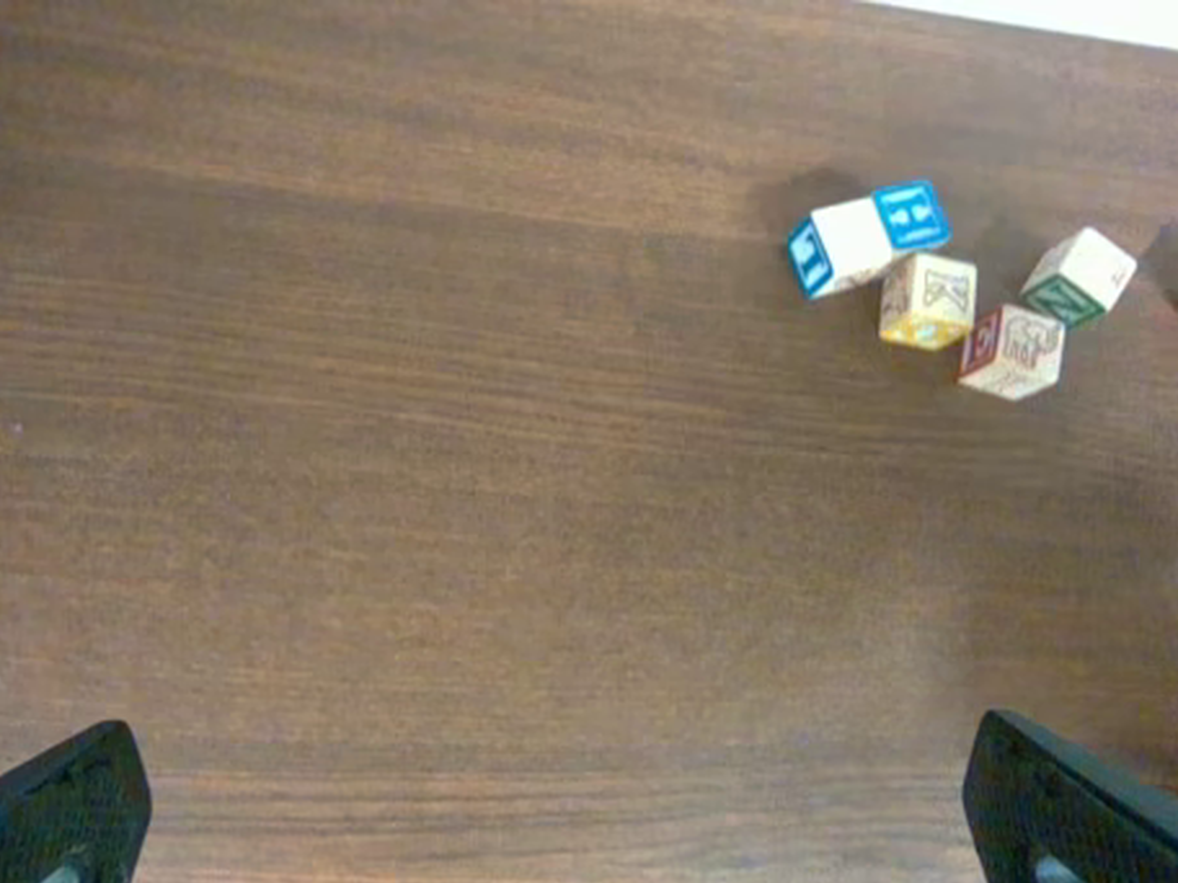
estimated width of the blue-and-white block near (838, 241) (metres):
0.042
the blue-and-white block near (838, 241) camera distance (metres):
0.370
